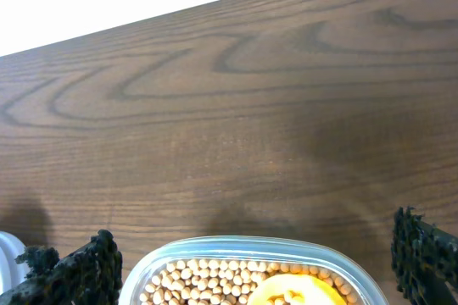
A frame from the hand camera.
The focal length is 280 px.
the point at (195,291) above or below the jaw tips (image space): below
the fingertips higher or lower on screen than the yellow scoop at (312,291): higher
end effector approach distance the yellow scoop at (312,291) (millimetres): 40
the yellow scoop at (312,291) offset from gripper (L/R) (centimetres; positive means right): 3.9
